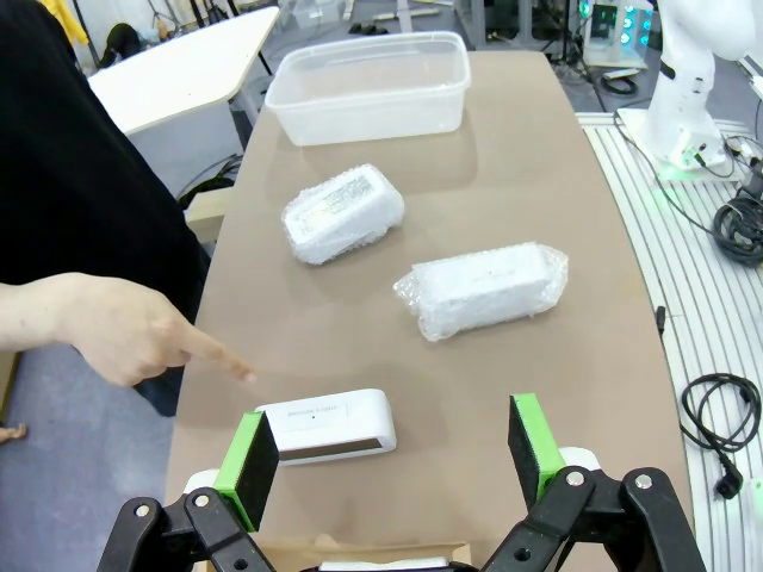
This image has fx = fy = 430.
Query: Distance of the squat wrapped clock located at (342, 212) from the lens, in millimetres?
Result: The depth is 533 mm.
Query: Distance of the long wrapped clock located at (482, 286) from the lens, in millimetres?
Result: The depth is 432 mm.
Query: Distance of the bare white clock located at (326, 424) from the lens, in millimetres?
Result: The depth is 386 mm.
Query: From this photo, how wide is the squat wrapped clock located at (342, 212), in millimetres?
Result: That'd be about 100 mm.
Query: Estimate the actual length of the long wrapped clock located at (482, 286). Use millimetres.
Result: I'd put the long wrapped clock located at (482, 286) at 171 mm.
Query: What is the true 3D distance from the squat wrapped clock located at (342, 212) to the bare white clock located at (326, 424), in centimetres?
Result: Approximately 26.7 cm.
